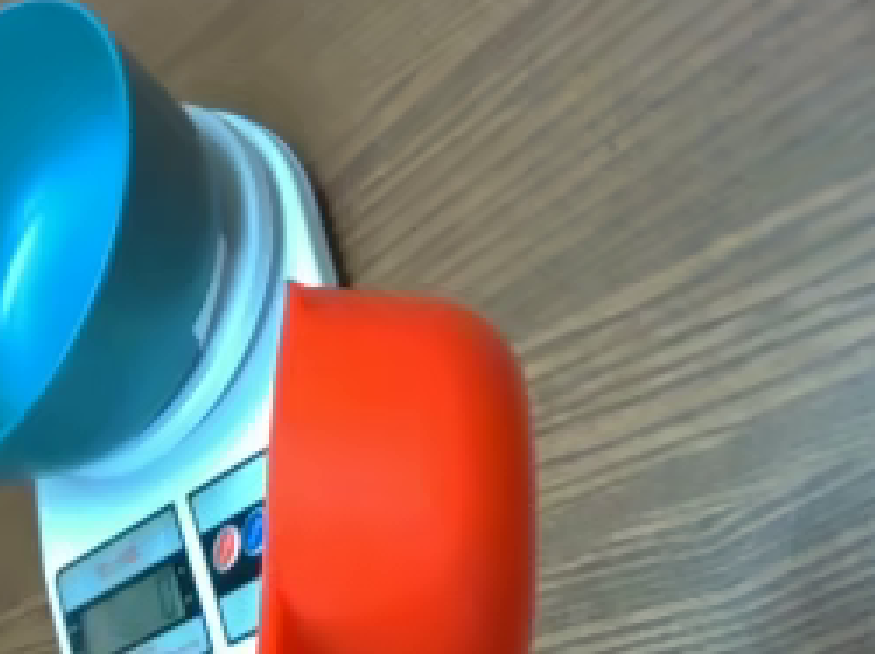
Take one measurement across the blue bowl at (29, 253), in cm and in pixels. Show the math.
Real span: about 16.2 cm
Edges: (24, 1), (24, 477)
Apparent span = 477 - 1 = 476 px
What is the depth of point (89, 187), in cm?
43.8
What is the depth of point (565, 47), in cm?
36.2
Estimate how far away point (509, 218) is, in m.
0.361
